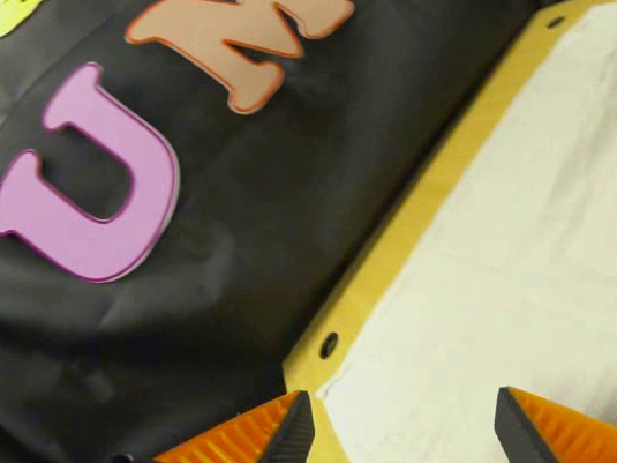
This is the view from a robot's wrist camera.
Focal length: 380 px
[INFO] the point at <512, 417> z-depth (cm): 10.1
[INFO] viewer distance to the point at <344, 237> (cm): 59.9
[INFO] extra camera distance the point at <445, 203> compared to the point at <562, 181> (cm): 18.5
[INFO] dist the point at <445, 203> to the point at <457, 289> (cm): 17.4
